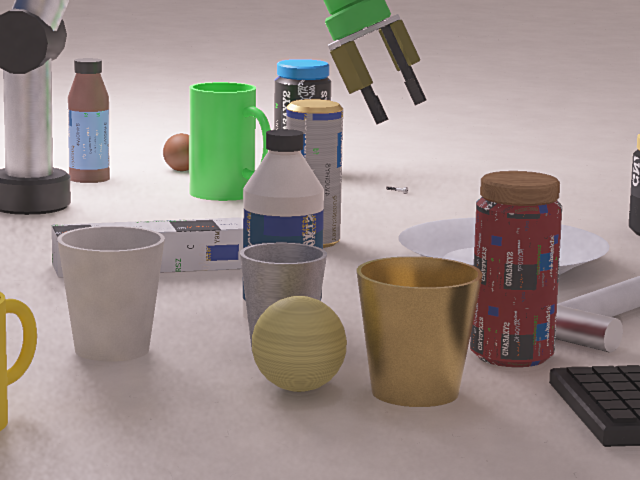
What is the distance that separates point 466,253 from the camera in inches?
65.64

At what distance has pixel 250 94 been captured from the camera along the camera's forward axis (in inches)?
73.66

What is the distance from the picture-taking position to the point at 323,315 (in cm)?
125.9

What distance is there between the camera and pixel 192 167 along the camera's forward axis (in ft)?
6.204

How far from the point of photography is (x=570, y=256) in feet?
5.409

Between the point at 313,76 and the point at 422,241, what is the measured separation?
365 mm

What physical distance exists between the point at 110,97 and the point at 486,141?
57.1 centimetres

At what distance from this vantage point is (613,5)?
3.786 metres

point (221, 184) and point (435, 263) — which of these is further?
point (221, 184)

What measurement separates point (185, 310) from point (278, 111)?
548mm

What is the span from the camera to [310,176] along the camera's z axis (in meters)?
1.433

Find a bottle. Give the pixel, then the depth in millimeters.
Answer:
(88, 124), 1937 millimeters

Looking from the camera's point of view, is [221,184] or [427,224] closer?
[427,224]

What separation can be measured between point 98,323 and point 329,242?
1.325 feet

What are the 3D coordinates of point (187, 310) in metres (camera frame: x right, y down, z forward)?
(-0.109, 0.058, 1.478)

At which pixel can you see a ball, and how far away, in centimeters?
[299,343], 124.5 centimeters

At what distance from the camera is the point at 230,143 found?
1.868 m

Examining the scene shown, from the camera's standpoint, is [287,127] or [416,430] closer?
[416,430]

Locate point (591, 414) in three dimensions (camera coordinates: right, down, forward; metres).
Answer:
(0.182, 0.117, 1.208)
